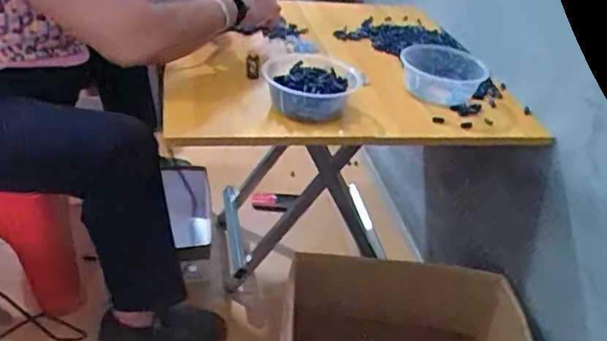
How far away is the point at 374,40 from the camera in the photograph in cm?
109.6

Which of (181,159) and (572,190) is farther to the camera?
(181,159)

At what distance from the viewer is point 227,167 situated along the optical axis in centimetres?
163.8

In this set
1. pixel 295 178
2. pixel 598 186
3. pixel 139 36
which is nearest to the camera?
pixel 598 186

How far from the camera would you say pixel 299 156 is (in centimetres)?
149.9

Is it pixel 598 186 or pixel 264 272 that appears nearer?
pixel 598 186

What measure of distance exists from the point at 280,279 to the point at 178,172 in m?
0.374

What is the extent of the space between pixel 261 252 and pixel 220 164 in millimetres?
513

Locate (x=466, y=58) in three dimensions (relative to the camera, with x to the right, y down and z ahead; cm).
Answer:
(30.0, -20.5, 101.6)

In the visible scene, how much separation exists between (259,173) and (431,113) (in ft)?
1.852

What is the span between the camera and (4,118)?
92.2 centimetres

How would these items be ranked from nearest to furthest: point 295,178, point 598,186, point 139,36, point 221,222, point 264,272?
point 598,186, point 139,36, point 264,272, point 221,222, point 295,178

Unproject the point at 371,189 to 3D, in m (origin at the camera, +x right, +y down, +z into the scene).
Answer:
(0.193, 0.055, 1.565)

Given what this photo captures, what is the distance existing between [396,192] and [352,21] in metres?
0.541

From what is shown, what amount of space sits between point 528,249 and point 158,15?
75.3 centimetres

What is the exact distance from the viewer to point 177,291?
1077 mm

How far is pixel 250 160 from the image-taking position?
1.640 meters

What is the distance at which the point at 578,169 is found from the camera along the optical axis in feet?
2.752

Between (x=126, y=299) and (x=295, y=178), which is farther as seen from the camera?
(x=295, y=178)

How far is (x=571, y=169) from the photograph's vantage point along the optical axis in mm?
849

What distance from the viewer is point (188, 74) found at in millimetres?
981

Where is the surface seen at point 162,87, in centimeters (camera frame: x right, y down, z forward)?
(-25.5, -15.0, 100.0)

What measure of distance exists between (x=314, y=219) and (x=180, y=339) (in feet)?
2.334
